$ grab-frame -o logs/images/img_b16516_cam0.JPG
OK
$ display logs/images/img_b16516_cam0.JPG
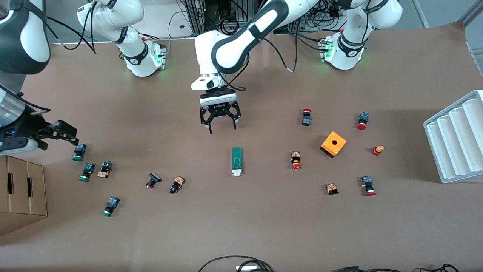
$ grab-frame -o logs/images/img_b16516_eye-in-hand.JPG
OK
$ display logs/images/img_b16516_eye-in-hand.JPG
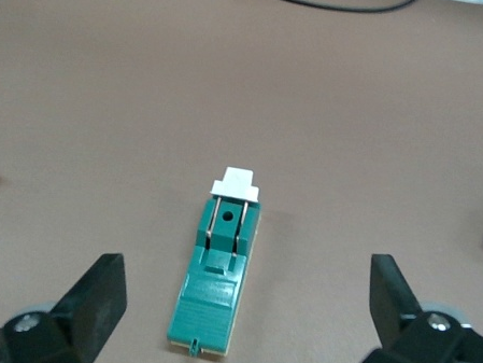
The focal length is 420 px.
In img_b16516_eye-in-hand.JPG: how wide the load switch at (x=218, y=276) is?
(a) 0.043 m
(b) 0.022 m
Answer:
(a)
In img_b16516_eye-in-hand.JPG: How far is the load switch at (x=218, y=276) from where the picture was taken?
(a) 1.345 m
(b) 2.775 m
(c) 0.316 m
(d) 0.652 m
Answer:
(c)
